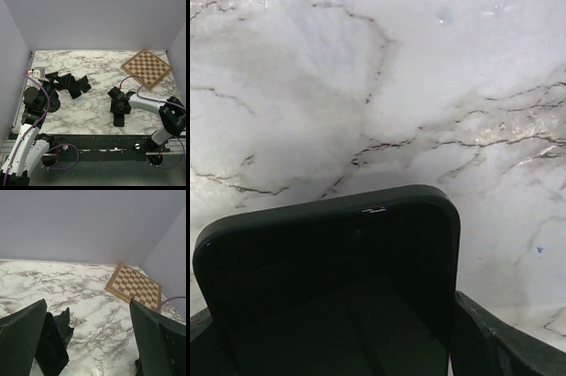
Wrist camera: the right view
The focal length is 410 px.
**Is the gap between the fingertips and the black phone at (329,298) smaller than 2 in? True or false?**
true

